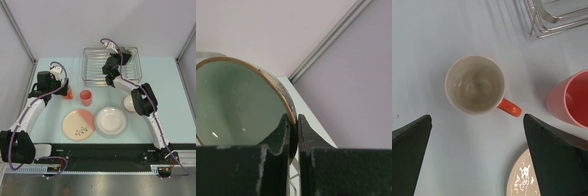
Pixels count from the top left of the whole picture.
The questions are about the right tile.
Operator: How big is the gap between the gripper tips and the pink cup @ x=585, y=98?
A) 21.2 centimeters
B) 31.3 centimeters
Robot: A
